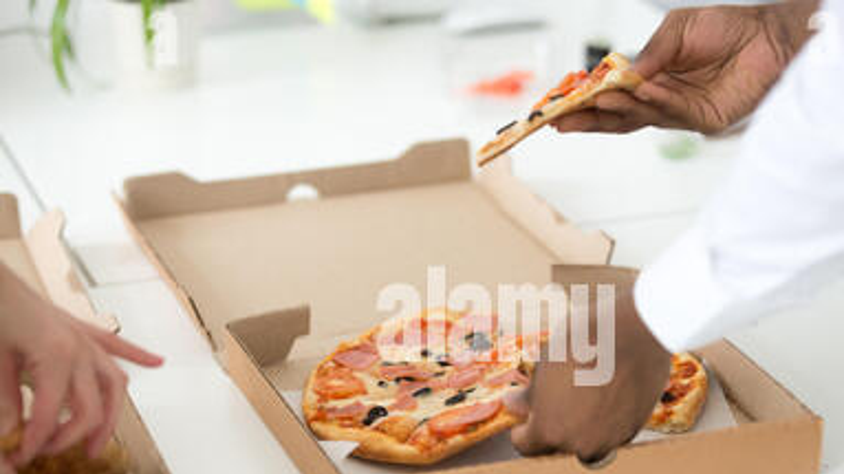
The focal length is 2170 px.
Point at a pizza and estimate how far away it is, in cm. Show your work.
Location: (444, 389)
Edge pixels: (303, 397), (704, 380)
Span in the image = √((704 - 303)² + (397 - 380)²) = 401 px
Actual span ≈ 26.6 cm
Distance = focal length · actual span / span in the image = 2170 · 26.6 / 401 = 143.9 cm
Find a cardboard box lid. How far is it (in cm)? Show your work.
Location: (344, 237)
Edge pixels: (142, 245), (600, 232)
Span in the image = √((600 - 142)² + (245 - 232)²) = 458 px
Actual span ≈ 36.2 cm
Distance = focal length · actual span / span in the image = 2170 · 36.2 / 458 = 171.5 cm
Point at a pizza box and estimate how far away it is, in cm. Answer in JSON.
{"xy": [382, 239], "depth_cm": 170.8}
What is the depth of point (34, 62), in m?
2.187
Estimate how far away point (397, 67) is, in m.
2.217
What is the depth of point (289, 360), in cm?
149.7
